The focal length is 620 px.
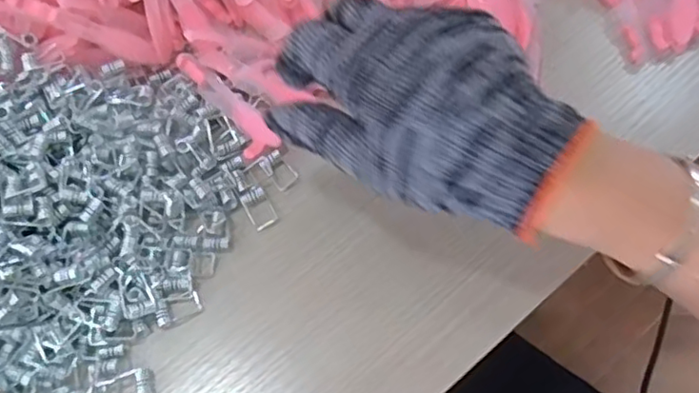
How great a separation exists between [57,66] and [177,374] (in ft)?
0.582

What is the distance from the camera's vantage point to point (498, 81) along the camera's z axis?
25.0 cm

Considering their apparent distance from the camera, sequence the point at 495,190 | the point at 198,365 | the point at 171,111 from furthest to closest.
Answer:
the point at 171,111 > the point at 198,365 > the point at 495,190

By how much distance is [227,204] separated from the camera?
340 mm

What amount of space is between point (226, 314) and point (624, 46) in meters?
0.281

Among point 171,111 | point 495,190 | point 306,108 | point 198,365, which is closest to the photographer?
point 495,190

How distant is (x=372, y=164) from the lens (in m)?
0.264

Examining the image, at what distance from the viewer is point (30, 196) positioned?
312 millimetres

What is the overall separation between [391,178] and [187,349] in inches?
5.58

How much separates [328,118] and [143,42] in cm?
14.6

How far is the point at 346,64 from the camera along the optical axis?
0.830 ft

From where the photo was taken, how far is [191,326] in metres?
0.318

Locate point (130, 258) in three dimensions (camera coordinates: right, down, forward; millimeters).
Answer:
(-111, 32, 320)

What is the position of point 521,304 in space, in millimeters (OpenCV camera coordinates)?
(88, 55, 313)

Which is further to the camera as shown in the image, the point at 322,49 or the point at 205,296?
the point at 205,296

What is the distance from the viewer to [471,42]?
255 millimetres

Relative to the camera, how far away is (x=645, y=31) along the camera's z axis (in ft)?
1.218

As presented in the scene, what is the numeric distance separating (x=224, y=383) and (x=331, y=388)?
54 mm

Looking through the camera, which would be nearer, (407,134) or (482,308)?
(407,134)

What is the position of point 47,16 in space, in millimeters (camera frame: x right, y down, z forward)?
(-162, -96, 344)

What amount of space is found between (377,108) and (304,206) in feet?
0.353

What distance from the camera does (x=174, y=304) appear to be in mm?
320

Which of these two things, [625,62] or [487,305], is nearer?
[487,305]
